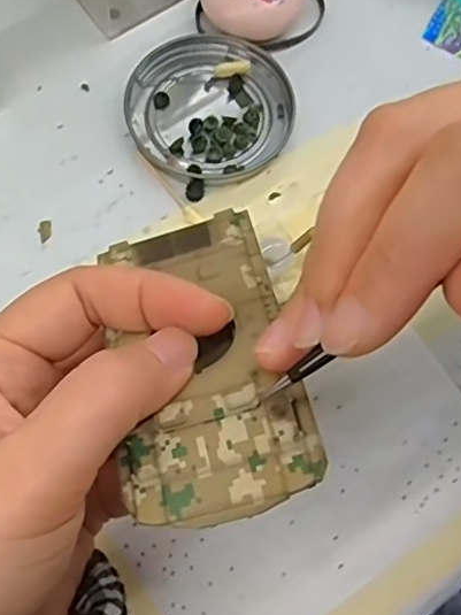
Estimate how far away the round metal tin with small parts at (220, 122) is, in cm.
31.1
